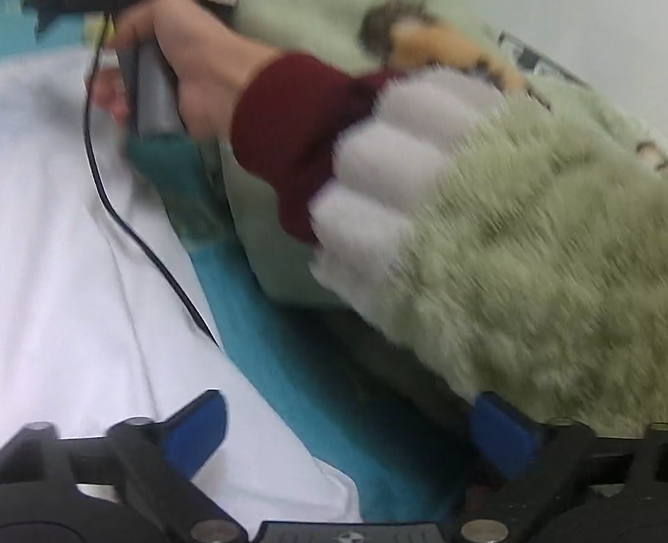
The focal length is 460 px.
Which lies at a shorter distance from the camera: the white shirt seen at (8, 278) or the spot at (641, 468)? The spot at (641, 468)
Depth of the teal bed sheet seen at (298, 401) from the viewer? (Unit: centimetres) 27.5 centimetres
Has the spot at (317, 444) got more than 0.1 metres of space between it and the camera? Yes
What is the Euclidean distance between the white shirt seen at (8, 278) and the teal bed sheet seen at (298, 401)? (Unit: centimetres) 20.2 centimetres
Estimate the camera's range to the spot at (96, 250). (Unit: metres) 0.273 metres
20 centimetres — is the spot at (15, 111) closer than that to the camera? No
